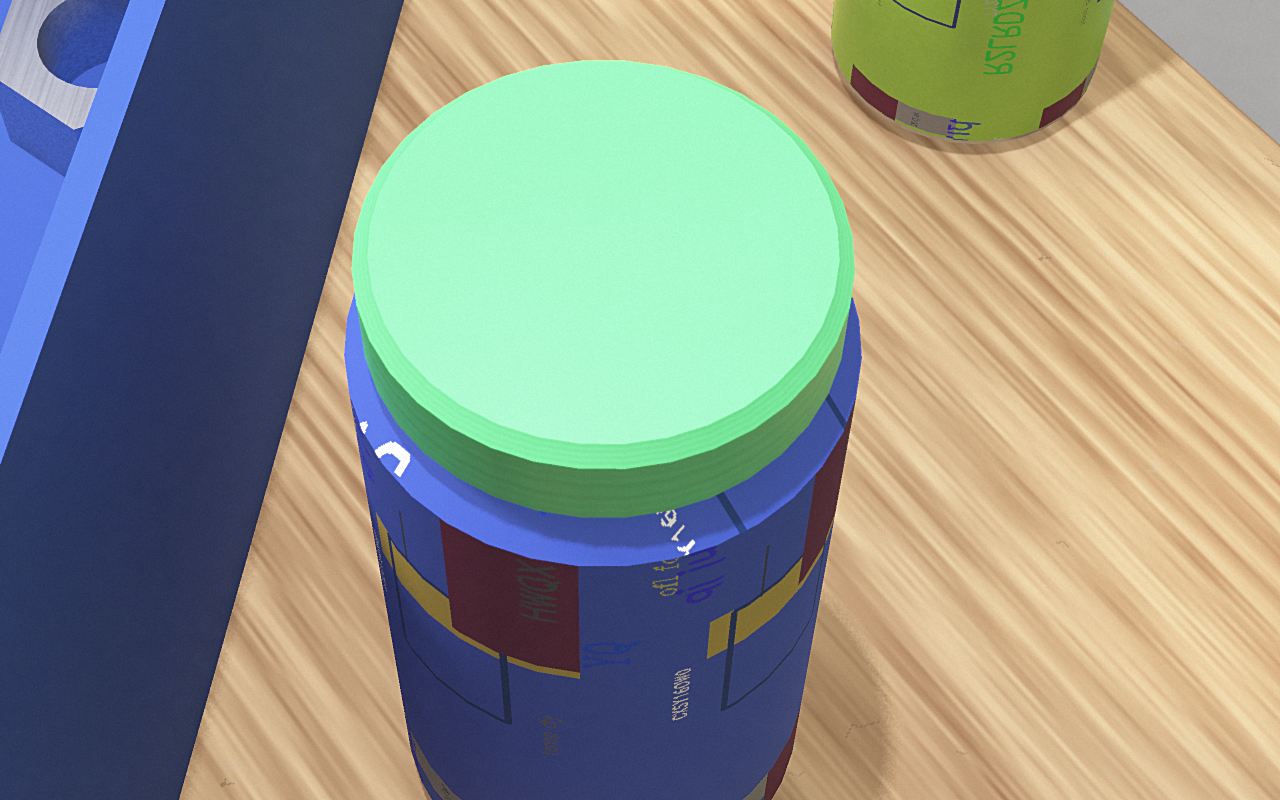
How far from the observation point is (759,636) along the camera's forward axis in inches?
11.71

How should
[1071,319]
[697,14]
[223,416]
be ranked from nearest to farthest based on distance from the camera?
[223,416] → [1071,319] → [697,14]

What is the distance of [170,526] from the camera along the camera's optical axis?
341 mm

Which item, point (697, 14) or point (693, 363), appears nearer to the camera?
point (693, 363)

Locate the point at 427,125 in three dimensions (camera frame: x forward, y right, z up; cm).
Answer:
(27.4, -2.6, 3.3)

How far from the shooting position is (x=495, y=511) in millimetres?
265

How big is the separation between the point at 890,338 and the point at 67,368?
7.10 inches

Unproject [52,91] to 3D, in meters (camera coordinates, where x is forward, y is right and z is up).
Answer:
(0.418, -0.108, 0.057)

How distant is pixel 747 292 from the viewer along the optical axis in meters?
0.261

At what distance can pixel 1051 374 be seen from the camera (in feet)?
1.365

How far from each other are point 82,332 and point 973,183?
0.206 m

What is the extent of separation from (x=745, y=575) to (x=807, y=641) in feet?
0.165

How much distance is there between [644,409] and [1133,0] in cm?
145.5

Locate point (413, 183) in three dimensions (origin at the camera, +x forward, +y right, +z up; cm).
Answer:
(26.9, -2.7, 2.6)

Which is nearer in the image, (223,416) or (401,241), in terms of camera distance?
(401,241)

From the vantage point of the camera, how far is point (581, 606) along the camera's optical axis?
273 mm

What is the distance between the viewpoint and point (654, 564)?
26.6 centimetres

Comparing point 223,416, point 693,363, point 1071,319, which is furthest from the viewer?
point 1071,319

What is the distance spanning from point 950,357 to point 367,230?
17.7 centimetres

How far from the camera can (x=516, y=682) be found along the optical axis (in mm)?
296

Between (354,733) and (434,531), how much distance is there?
0.113 metres

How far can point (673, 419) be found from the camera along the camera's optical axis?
9.92 inches
